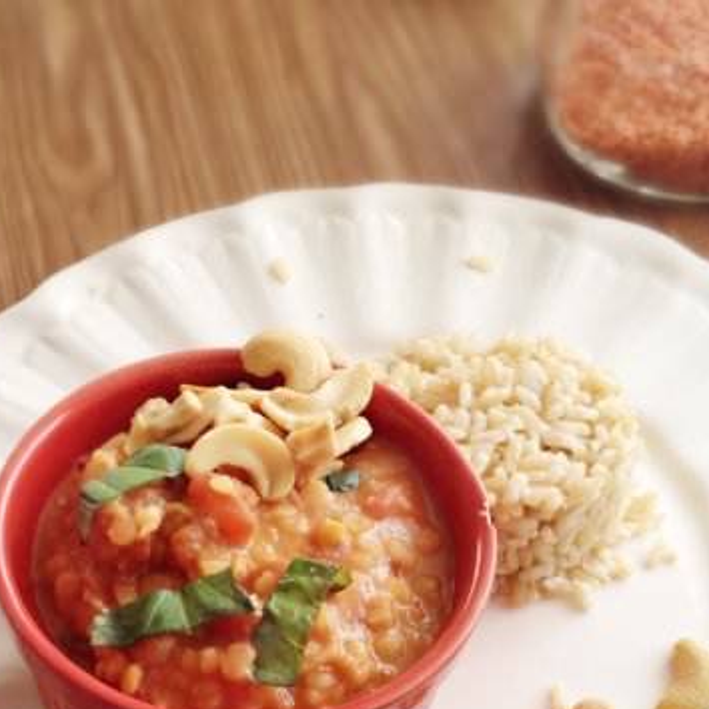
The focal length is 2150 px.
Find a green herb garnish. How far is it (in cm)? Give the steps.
Position in the image: (171, 611)
Opposite edges: (91, 633), (243, 591)
Apparent size = sqrt((243 - 91)^2 + (633 - 591)^2) = 158 px
Real size ≈ 2.9 cm
Depth = focal length * real size / apparent size = 2150 * 2.9 / 158 = 39.5 cm
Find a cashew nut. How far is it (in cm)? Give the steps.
Position in the image: (245, 457)
Opposite edges: (195, 443), (293, 471)
Apparent size = sqrt((293 - 195)^2 + (471 - 443)^2) = 102 px
Real size ≈ 2.0 cm
Depth = focal length * real size / apparent size = 2150 * 2.0 / 102 = 42.2 cm
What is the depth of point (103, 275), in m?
0.535
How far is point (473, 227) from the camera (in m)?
0.548
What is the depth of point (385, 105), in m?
0.623
